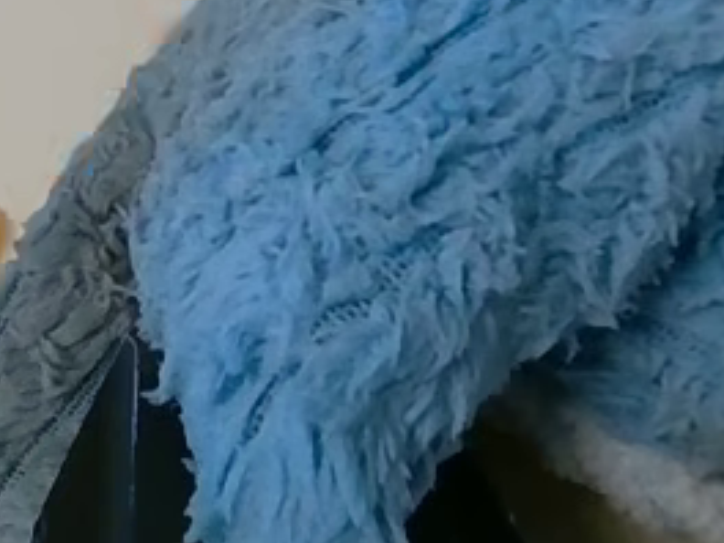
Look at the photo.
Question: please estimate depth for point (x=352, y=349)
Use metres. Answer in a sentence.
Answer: The estimated depth of point (x=352, y=349) from the camera is 0.080 m.

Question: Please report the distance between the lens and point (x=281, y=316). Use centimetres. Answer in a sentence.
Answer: Point (x=281, y=316) sits 8.1 cm from the camera.

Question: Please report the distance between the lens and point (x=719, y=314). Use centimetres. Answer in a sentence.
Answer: Point (x=719, y=314) appears at a camera distance of 10.2 cm.

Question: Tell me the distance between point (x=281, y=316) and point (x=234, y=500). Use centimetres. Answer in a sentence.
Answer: The distance of point (x=281, y=316) from point (x=234, y=500) is about 1.4 cm.

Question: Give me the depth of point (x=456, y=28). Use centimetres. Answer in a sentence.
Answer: The range from the camera to point (x=456, y=28) is 9.1 cm.

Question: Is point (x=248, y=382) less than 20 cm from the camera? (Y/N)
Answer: Y

